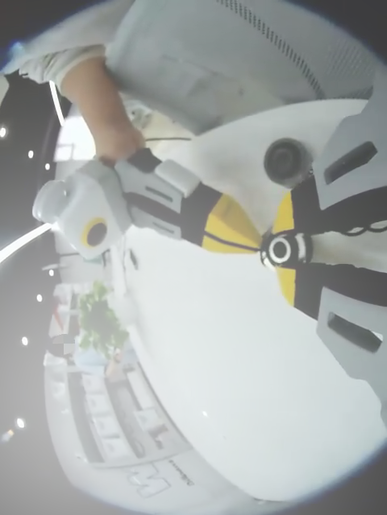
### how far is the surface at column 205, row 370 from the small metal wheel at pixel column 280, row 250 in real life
26.2 cm.

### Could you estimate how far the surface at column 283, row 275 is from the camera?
9.7 cm.

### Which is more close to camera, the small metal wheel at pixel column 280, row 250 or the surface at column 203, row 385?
The small metal wheel at pixel column 280, row 250.

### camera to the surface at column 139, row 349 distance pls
88.3 cm.

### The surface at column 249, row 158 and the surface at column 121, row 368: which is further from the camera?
The surface at column 121, row 368.

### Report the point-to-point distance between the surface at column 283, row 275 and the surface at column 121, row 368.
309.5 cm.

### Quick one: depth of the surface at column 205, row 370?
26.0 cm.

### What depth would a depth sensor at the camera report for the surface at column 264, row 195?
14.9 cm.

